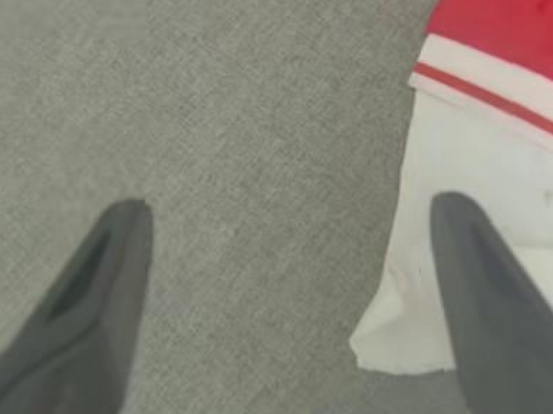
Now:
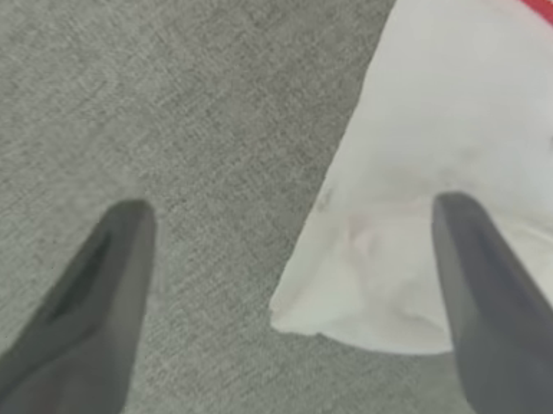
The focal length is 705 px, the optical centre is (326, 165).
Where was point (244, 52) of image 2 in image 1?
out of view
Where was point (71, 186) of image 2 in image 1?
out of view
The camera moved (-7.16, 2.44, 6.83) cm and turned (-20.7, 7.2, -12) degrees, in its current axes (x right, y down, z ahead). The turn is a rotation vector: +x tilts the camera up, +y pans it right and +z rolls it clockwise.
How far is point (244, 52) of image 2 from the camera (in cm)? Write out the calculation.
In image 1: out of view, so can't triangulate
Estimated depth ≈ 16.1 cm
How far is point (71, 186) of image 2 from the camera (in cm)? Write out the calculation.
In image 1: out of view, so can't triangulate
Estimated depth ≈ 16.9 cm
